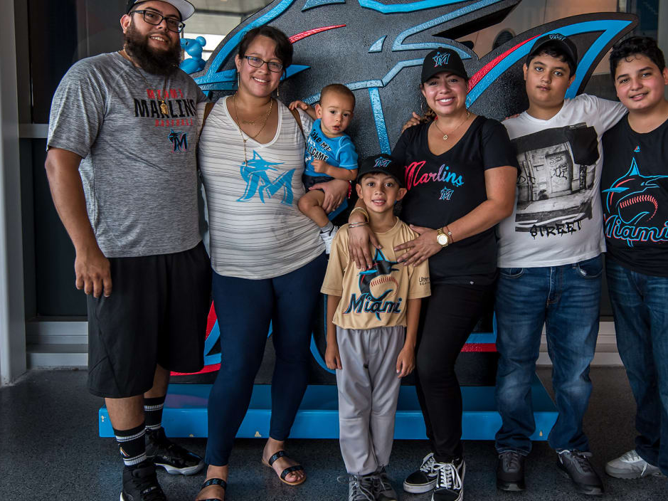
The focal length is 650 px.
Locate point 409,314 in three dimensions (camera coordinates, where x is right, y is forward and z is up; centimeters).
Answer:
(27, 232, -23)

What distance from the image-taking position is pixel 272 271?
94.1 inches

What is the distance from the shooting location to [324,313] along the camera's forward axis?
3.38 m

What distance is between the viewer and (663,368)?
2156mm

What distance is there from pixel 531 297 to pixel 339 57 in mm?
1604

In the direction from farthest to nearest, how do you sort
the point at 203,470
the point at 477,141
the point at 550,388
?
the point at 550,388 → the point at 203,470 → the point at 477,141

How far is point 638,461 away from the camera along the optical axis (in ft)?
8.19

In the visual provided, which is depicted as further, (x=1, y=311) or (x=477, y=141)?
(x=1, y=311)

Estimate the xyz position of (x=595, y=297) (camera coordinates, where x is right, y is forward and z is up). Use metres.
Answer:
(0.98, 2.34, -0.17)

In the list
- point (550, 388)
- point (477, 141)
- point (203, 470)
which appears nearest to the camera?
point (477, 141)

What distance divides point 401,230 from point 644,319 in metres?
0.94

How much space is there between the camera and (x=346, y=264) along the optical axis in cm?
232

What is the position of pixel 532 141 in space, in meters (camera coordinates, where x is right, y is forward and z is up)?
(0.74, 2.34, 0.41)

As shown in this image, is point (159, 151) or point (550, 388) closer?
point (159, 151)

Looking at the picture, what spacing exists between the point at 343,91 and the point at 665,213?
1290mm

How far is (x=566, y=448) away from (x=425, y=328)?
30.5 inches

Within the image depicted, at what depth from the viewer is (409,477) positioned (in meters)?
2.48

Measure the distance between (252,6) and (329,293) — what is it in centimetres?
226

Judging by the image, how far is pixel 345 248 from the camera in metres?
2.31

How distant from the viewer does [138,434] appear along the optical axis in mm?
2389

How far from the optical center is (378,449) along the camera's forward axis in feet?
7.71

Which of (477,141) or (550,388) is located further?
(550,388)

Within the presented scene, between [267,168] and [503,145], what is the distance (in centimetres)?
85
